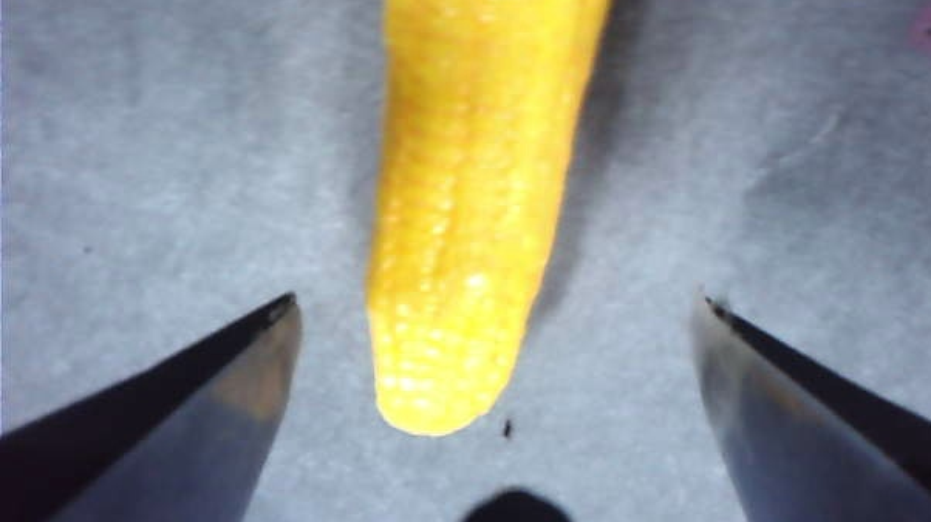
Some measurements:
The planar move that aligns the end effector with the corn seen at (487, 105) is 0 cm to the left and 4 cm up.
